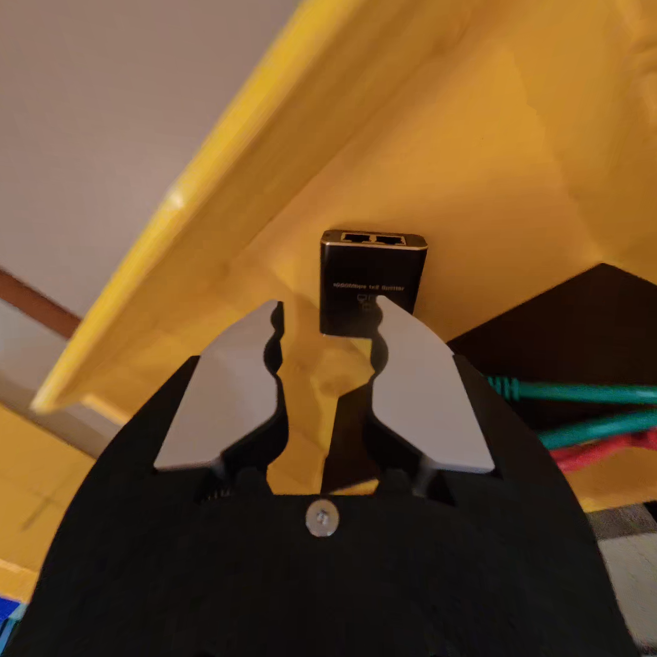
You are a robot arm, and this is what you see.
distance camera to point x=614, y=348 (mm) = 116
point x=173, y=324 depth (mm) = 154
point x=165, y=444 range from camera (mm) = 67
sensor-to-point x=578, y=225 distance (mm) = 142
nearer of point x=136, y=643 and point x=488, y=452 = point x=136, y=643
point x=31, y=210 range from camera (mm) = 169
